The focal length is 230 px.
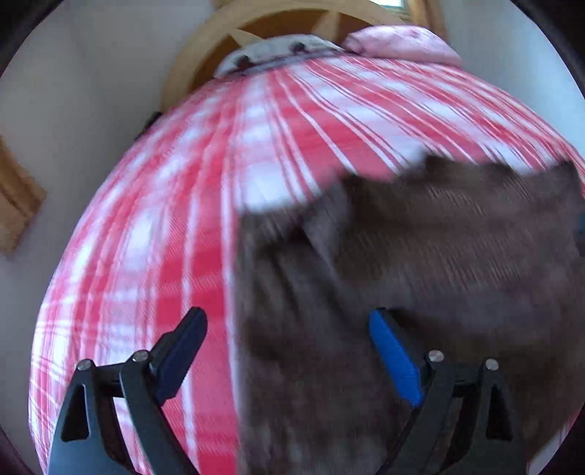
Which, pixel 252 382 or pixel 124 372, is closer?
pixel 124 372

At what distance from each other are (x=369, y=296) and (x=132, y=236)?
0.865 ft

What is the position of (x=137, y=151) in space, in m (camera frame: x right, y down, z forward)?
(-0.449, -0.295, 0.521)

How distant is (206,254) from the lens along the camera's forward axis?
0.176 meters

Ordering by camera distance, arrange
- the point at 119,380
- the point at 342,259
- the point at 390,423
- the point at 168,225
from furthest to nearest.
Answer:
the point at 168,225, the point at 342,259, the point at 390,423, the point at 119,380

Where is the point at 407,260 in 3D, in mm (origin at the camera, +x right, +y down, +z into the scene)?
(72, 7, 118)

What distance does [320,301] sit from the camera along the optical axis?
0.408 ft

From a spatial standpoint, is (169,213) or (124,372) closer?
(124,372)

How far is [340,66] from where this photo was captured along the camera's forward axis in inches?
22.01

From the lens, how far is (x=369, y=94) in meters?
0.326

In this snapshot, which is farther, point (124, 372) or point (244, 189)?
point (244, 189)

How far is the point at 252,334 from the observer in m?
0.123

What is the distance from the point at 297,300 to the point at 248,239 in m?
0.061

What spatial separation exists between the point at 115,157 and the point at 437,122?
73.50 inches

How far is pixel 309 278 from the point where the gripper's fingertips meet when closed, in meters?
0.022

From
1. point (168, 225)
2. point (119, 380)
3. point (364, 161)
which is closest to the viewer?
point (119, 380)

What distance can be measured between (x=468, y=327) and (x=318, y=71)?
772 mm

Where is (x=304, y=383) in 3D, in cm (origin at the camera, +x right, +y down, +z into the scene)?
(0.9, 6.9, 10.0)

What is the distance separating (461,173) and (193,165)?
0.327m

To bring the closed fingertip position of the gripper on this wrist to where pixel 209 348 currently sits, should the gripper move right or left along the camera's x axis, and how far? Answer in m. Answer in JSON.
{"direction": "left", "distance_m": 0.050}

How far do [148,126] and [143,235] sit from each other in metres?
1.403

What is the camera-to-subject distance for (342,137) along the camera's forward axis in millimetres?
227

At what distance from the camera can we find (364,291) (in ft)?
0.389

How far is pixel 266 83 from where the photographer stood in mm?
556

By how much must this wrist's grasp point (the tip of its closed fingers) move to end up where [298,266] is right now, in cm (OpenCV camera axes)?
(0.8, -2.3, 1.1)

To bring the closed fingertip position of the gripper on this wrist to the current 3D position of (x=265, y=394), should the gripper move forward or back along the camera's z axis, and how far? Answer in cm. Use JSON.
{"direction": "back", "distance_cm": 3.0}

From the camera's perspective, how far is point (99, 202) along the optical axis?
0.362 meters
